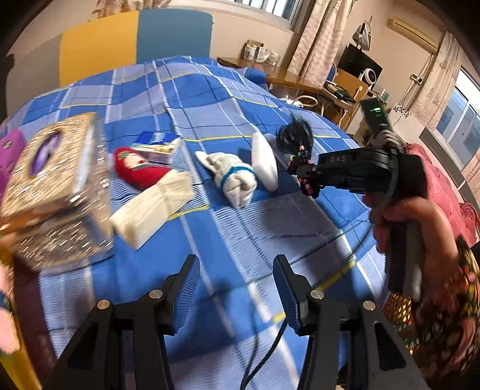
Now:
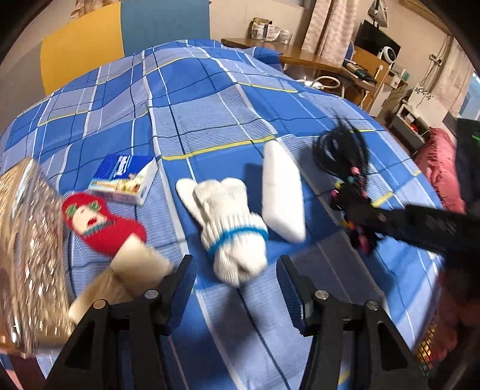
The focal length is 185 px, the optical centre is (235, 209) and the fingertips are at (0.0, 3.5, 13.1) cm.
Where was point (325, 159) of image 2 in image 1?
[284, 144]
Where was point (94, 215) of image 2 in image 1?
[142, 159]
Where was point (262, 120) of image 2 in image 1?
[250, 124]
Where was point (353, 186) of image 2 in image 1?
[301, 158]
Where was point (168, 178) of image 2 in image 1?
[189, 149]
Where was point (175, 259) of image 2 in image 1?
[196, 192]
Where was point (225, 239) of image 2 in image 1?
[233, 171]
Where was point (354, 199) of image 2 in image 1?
[300, 164]
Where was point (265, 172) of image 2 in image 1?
[253, 146]
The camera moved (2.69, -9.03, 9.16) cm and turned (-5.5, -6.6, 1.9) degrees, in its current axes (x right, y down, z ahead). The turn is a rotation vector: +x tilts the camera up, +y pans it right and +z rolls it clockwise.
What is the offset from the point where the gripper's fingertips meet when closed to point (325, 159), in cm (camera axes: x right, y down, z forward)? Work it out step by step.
Match in image 1: (284, 144)
Lens distortion: too large to triangulate
Estimated depth ≈ 19.9 cm
Right of the camera ≈ 10.9 cm
Down from the camera ≈ -6.1 cm
Offset = (right, down, depth) - fingertips = (10.9, -6.1, 19.9) - (0.0, 3.5, 13.1) = (10.9, -9.6, 6.8) cm
Between the fingers? no
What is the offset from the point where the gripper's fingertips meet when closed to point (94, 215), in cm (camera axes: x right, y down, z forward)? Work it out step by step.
Match in image 1: (142, 159)
Lens distortion: too large to triangulate
Estimated depth ≈ 13.2 cm
Right of the camera ≈ -12.8 cm
Down from the camera ≈ 0.5 cm
Offset = (right, down, depth) - fingertips = (-12.8, 0.5, 13.2) - (0.0, 3.5, 13.1) = (-12.8, -3.0, 0.1) cm
Between the fingers? no
